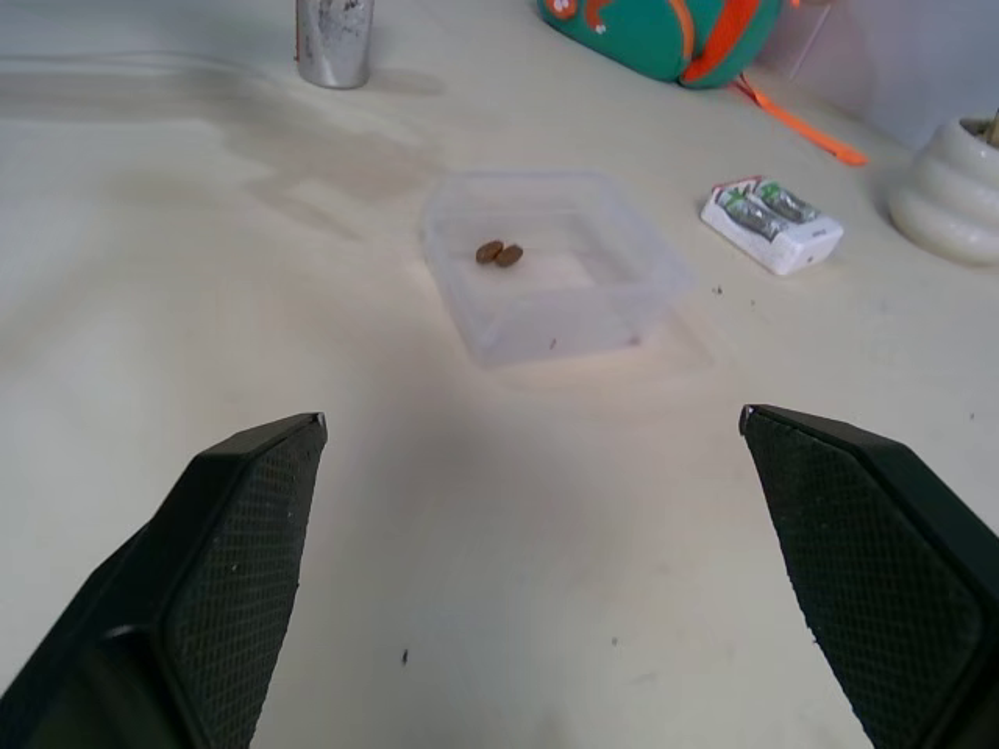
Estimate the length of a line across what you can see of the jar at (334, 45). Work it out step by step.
Actual span ~ 5.1 cm
Opposite edges: (295, 45), (370, 45)
Span in pixels = 370 - 295 = 75 px
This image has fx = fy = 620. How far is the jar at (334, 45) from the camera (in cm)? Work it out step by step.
Depth = focal length * actual span / span in pixels = 620 * 5.1 / 75 = 42.2 cm
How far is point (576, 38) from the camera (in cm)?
61.6
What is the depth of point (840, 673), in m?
0.076
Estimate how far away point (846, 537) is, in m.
0.074
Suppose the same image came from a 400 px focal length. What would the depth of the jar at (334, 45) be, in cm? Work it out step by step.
Depth = focal length * actual span / span in pixels = 400 * 5.1 / 75 = 27.2 cm
